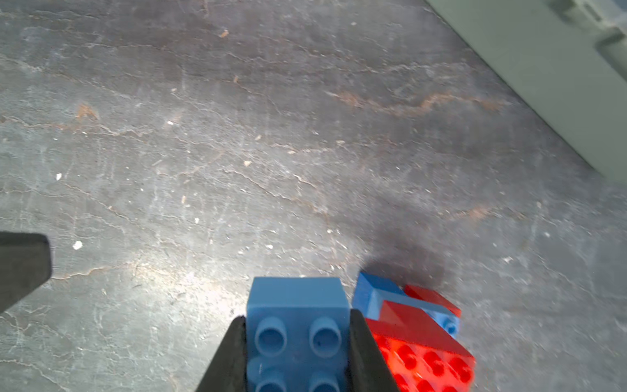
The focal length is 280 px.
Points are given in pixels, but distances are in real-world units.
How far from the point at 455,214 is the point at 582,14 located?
0.537ft

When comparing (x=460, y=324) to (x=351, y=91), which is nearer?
(x=351, y=91)

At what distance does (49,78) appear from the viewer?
22.0cm

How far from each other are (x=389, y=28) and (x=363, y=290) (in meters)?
0.229

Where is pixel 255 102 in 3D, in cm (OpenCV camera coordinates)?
(-5.4, -8.1, 24.8)

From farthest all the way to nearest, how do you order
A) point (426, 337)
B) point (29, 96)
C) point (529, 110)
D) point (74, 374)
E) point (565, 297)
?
point (565, 297), point (529, 110), point (74, 374), point (29, 96), point (426, 337)

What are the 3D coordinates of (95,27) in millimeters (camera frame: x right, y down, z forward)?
(-194, -139, 223)

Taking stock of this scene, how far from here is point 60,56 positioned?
0.722 feet

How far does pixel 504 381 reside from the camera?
1.006 feet

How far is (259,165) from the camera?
25.3cm

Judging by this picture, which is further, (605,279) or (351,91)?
(605,279)

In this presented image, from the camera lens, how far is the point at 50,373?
23.8 centimetres

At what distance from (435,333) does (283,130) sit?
18.6cm

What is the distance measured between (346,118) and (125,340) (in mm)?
280

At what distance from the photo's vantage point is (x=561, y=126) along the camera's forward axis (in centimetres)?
27.9

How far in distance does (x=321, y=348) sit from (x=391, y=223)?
202 millimetres

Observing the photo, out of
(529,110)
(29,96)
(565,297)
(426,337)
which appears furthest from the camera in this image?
(565,297)

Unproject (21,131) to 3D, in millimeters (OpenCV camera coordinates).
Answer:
(-256, -52, 220)

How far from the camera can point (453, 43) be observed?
0.896 ft

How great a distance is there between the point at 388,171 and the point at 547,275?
195 mm

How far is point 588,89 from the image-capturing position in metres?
0.228

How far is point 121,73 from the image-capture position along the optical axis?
0.229 meters
